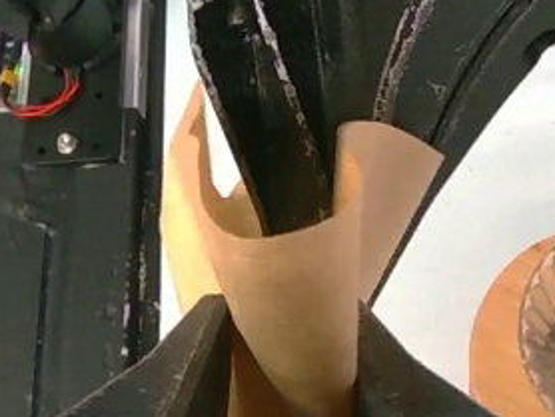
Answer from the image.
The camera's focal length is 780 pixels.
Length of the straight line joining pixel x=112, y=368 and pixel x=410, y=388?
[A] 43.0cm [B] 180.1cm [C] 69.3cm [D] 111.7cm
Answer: [A]
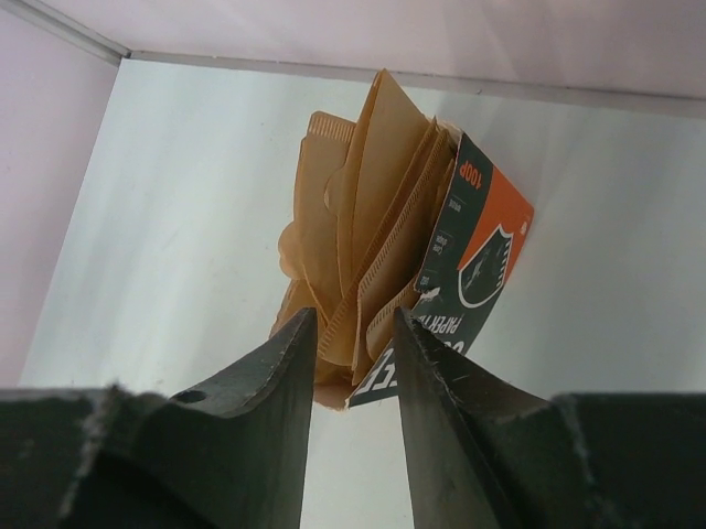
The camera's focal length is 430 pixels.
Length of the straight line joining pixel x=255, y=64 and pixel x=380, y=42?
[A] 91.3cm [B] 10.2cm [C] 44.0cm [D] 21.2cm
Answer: [D]
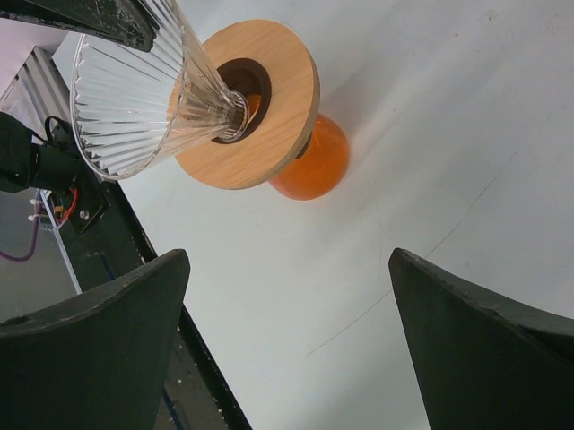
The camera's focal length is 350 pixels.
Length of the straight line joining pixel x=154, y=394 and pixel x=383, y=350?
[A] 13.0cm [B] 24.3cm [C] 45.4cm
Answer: [B]
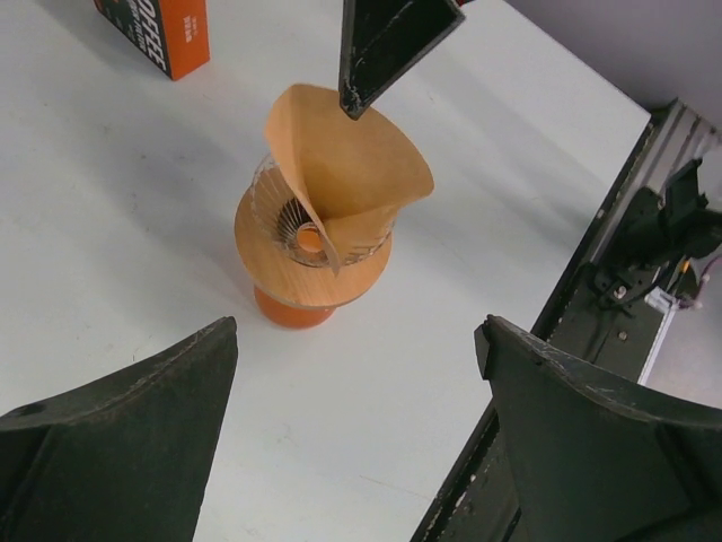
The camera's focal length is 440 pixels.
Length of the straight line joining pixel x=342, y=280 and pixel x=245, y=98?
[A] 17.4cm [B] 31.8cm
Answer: [B]
